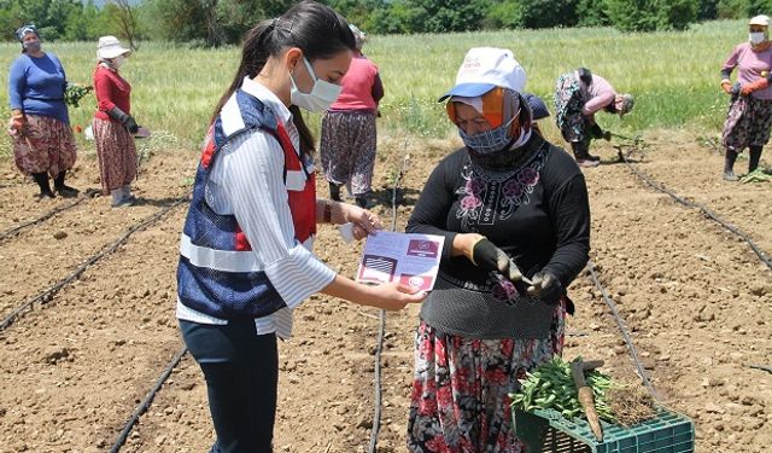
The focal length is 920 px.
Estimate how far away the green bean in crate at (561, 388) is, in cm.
237.5
